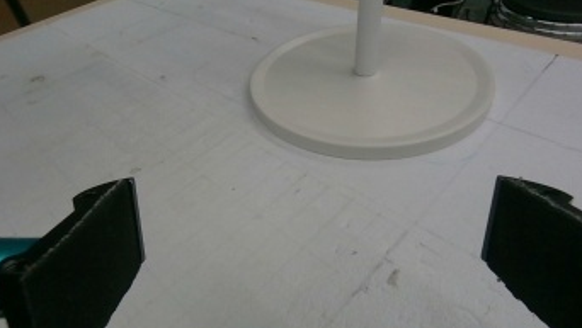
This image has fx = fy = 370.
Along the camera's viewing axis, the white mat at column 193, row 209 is 239mm out.
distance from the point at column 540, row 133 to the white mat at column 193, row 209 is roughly 248mm
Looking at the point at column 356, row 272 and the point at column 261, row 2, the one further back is the point at column 261, row 2.
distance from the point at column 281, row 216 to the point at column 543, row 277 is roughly 164mm
